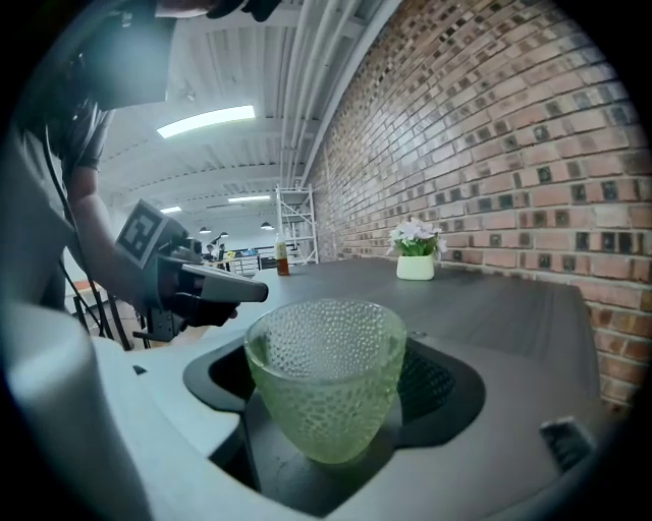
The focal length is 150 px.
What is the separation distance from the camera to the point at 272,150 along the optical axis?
269.6 cm

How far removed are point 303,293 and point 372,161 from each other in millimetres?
970

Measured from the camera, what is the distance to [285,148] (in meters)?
2.163

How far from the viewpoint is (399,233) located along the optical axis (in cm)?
46.1

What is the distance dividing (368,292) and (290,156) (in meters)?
2.871

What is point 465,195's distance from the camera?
1.392 ft

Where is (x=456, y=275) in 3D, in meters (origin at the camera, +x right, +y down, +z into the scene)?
(0.437, 0.063, 0.423)

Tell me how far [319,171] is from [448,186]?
197.4cm

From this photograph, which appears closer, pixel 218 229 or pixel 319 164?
pixel 319 164

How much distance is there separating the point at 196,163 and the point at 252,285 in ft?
13.358

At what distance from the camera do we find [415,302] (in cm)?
29.4

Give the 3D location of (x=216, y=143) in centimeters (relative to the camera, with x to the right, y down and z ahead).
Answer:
(-201.3, -205.8, 205.4)

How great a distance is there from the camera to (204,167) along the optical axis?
262.8 centimetres

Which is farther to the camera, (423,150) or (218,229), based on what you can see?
(218,229)

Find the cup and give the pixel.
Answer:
[326,371]

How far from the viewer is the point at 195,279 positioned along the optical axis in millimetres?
134

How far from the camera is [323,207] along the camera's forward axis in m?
2.107

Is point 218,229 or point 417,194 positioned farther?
point 218,229
